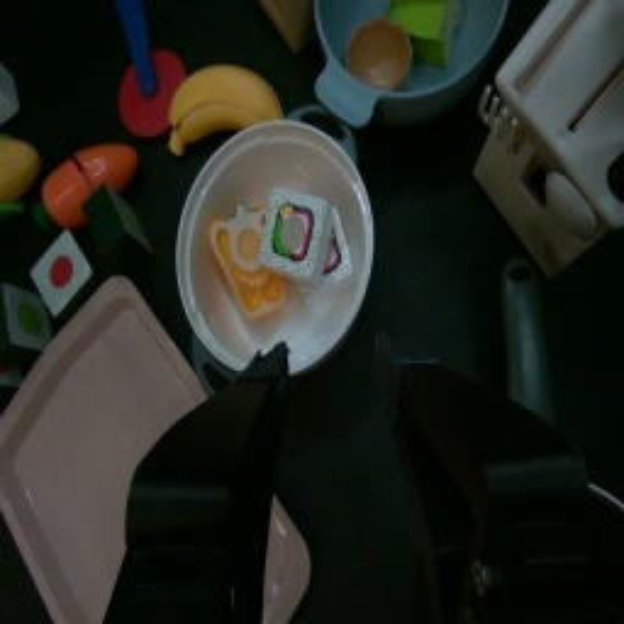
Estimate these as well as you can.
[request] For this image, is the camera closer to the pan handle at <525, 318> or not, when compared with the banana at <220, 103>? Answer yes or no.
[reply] Yes
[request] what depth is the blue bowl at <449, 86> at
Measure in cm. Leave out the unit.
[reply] 23.2
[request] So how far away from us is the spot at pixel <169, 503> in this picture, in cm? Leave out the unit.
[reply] 7.3
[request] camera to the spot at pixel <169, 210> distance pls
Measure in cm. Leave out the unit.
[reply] 33.1
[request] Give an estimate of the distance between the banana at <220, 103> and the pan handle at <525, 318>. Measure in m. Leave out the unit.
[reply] 0.257
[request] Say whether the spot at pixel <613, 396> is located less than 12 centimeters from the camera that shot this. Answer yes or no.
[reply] No
